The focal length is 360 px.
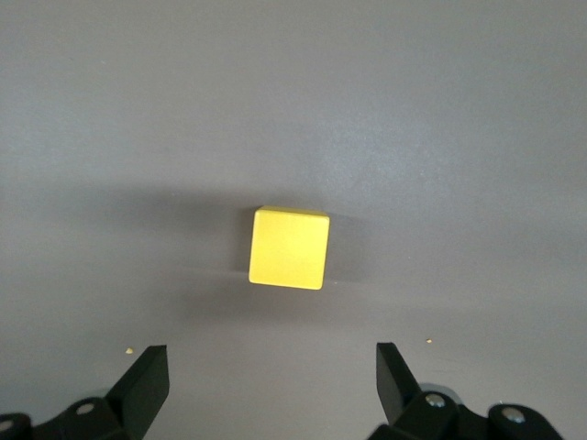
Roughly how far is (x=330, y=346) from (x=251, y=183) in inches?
5.70

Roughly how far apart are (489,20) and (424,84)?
64 millimetres

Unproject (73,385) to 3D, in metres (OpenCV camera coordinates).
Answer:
(-0.185, 0.137, 0.292)

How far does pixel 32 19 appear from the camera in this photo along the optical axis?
261mm

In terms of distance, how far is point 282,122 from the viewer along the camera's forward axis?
267mm

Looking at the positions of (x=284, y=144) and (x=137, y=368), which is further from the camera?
(x=284, y=144)

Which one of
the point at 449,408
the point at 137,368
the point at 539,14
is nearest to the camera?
the point at 449,408

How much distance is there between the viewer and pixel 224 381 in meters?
0.290

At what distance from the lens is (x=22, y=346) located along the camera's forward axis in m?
0.289

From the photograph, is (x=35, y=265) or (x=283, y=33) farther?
(x=35, y=265)

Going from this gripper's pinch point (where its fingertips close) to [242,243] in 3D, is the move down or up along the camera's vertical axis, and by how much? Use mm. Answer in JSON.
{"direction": "up", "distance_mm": 43}

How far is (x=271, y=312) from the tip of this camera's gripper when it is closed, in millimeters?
121

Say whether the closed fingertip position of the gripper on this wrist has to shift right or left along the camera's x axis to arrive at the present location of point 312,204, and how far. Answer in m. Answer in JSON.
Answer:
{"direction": "right", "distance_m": 0.023}

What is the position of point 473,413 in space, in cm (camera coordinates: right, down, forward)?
(5.4, 5.8, 10.6)

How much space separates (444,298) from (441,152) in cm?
11.4

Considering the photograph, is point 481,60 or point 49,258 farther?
point 49,258

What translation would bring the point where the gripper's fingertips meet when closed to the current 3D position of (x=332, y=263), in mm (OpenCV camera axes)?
(40, -27, 115)

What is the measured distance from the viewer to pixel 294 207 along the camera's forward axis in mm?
274

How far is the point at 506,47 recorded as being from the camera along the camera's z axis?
0.847 ft

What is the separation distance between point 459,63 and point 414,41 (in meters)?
0.037

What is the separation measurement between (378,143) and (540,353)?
0.704 feet

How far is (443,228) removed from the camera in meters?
0.274

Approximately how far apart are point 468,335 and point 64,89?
368mm

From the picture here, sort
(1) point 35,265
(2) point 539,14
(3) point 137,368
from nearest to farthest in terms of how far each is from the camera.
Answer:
(3) point 137,368 < (2) point 539,14 < (1) point 35,265

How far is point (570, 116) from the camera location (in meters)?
0.263

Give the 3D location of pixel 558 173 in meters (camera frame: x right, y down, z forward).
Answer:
(0.200, -0.036, 0.268)

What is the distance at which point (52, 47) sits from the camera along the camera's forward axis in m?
0.263
